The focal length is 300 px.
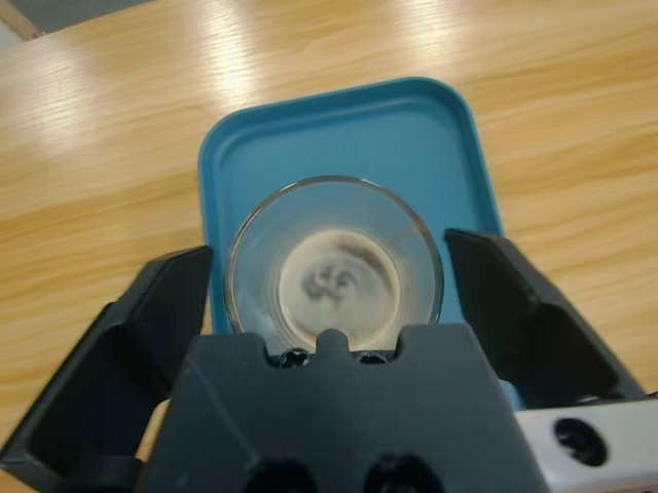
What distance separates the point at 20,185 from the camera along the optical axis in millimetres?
220

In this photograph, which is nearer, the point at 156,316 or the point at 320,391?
the point at 320,391

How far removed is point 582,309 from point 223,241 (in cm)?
21.5

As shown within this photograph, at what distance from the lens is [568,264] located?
17.6cm

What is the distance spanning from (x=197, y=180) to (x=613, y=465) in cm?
22.9

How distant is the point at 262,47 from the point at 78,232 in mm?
183

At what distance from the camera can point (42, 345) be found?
0.197 metres

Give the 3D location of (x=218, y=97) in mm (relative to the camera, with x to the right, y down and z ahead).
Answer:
(-83, -120, 215)

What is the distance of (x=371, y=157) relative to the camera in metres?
0.195

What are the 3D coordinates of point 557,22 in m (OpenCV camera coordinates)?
(0.152, -0.167, 0.201)

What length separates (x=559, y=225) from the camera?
7.08 inches

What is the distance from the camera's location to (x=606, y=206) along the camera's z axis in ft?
0.587

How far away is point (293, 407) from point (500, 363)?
0.065 meters

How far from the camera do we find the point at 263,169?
0.656ft

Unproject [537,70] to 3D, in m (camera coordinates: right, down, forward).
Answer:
(0.132, -0.129, 0.197)

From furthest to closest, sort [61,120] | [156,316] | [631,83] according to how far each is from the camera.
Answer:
1. [61,120]
2. [631,83]
3. [156,316]

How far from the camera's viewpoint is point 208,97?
21.6cm

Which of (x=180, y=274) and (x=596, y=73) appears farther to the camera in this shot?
(x=596, y=73)

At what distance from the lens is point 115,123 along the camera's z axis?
0.721 feet

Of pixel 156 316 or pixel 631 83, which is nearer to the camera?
pixel 156 316

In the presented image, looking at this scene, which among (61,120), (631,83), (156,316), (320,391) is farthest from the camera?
(61,120)

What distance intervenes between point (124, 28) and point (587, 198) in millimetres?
353

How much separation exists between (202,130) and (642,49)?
305 mm
